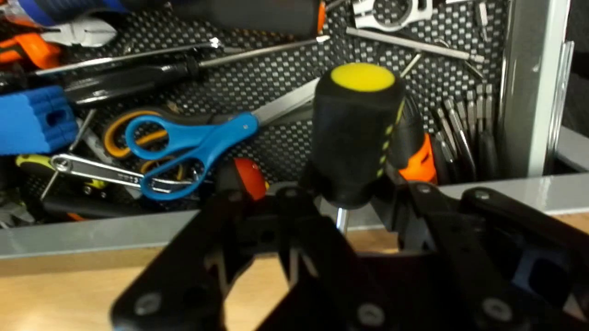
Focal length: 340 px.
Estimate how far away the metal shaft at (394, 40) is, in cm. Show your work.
True size ≈ 10.3 cm
Edges: (346, 30), (484, 60)
Size in pixels = √((484 − 346)² + (60 − 30)²) = 141 px
Depth = focal length × true size ÷ size in pixels = 340 × 10.3 ÷ 141 = 24.8 cm
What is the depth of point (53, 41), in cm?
24.5
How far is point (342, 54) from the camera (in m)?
0.25
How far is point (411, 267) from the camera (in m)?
0.09
